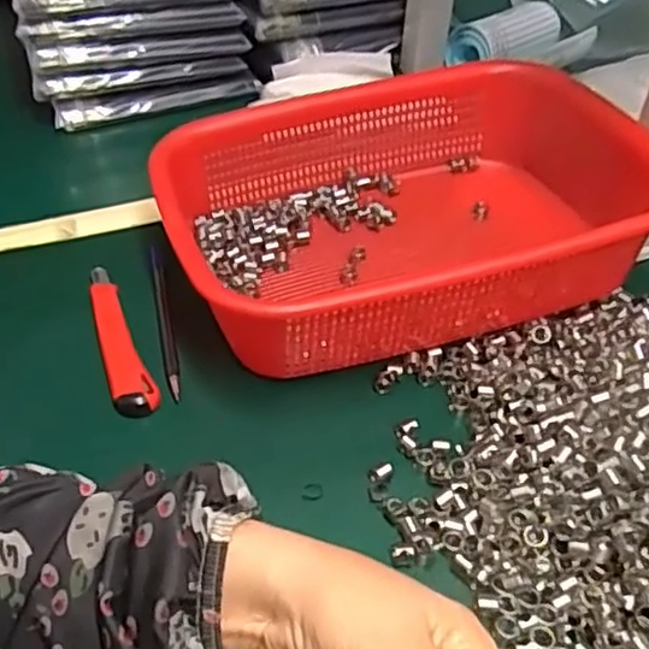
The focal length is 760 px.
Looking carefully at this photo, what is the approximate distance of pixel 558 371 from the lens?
0.41 m

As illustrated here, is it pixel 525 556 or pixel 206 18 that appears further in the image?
pixel 206 18

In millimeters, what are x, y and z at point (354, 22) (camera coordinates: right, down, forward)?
(22, -271, 726)

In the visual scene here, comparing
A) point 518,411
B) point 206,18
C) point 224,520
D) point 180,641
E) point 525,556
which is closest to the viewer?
point 180,641

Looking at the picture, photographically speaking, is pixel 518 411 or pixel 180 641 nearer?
pixel 180 641

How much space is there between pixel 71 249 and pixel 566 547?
1.226 ft

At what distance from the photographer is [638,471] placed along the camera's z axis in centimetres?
35.3

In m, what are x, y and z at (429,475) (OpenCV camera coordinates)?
(0.051, 0.077, 0.384)

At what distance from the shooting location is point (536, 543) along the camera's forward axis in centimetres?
34.6

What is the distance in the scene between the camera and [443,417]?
0.42 meters

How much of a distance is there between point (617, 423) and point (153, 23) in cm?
51.0

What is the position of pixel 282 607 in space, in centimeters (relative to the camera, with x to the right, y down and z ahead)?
(-1.5, 9.9, 25.5)

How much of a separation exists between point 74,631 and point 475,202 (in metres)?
0.40

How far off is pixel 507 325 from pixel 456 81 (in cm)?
19.8

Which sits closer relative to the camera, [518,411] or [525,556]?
[525,556]

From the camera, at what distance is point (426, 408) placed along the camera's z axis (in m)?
0.42

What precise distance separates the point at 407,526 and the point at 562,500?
7.1 cm

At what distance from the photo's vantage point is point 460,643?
0.827 feet

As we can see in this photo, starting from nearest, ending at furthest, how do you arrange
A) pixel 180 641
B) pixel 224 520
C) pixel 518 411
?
pixel 180 641 < pixel 224 520 < pixel 518 411

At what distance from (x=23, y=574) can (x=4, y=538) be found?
0.052 ft

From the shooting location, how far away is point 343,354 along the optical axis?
0.43m

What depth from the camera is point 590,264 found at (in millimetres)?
472

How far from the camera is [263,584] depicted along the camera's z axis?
0.849ft
